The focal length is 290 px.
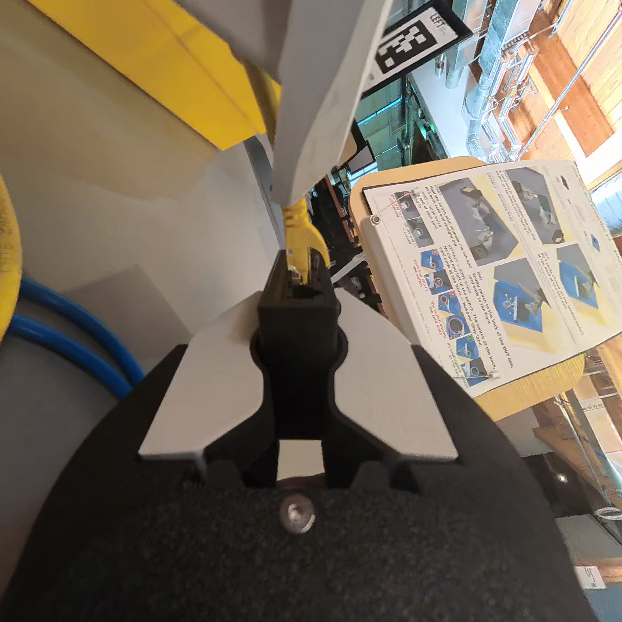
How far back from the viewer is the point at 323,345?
0.087 meters

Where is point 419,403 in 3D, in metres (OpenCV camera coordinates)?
(0.027, 0.024, 0.075)

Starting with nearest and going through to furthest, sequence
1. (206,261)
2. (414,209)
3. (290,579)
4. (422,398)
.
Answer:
(290,579), (422,398), (206,261), (414,209)

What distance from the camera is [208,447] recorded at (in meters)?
0.062

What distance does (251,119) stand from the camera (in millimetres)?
297

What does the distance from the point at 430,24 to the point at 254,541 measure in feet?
4.024

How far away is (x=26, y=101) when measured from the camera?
131 millimetres

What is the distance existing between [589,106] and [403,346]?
193.87 inches

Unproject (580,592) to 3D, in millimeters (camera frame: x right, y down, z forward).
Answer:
(41, 43, 46)

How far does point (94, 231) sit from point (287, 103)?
0.128 meters

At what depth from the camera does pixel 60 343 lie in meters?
0.102

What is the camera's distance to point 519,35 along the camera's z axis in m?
3.286

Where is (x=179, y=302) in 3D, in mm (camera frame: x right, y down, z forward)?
(-83, -5, 178)

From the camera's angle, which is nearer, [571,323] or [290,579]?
[290,579]

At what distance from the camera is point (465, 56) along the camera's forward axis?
423.4cm

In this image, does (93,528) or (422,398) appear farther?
(422,398)

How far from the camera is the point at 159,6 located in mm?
173

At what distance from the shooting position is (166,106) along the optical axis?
24.7cm

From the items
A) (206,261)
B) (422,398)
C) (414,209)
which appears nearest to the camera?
(422,398)

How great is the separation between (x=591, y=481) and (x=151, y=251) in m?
7.137

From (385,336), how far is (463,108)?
612.2 centimetres

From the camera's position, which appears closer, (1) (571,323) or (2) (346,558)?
(2) (346,558)

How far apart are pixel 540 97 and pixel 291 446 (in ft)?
18.706
